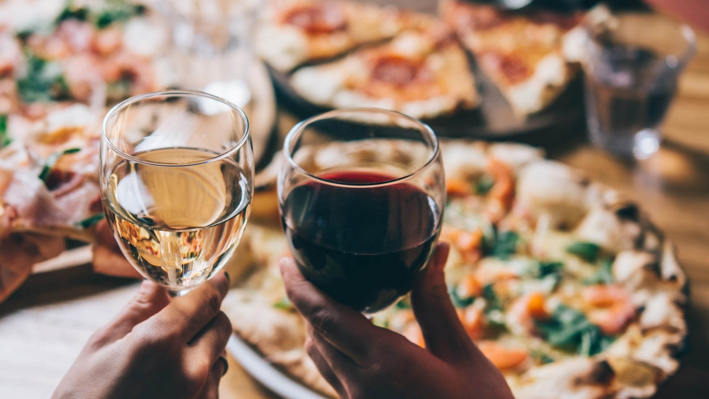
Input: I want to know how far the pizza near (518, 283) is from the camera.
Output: approximately 68.3cm
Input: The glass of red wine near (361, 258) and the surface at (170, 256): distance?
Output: approximately 8.8cm
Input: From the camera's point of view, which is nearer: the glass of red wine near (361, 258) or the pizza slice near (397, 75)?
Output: the glass of red wine
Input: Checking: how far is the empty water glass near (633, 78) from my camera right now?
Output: approximately 79.4cm
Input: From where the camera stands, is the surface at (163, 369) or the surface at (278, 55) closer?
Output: the surface at (163, 369)
